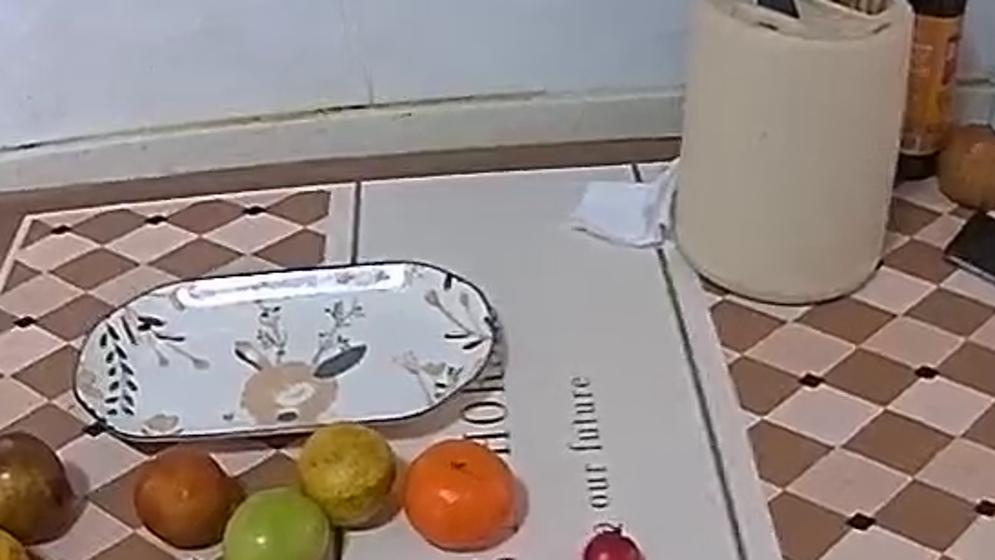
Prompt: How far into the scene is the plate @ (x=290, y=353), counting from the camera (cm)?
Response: That's 74.5 centimetres.

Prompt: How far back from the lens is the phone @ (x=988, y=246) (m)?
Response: The camera is 0.775 metres from the phone @ (x=988, y=246).

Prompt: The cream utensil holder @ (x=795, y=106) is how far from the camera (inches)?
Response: Roughly 25.9 inches.

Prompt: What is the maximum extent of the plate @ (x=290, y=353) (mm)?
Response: Best guess, 280 millimetres.

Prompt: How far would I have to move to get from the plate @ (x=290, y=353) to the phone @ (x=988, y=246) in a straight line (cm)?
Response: ~52.3 centimetres

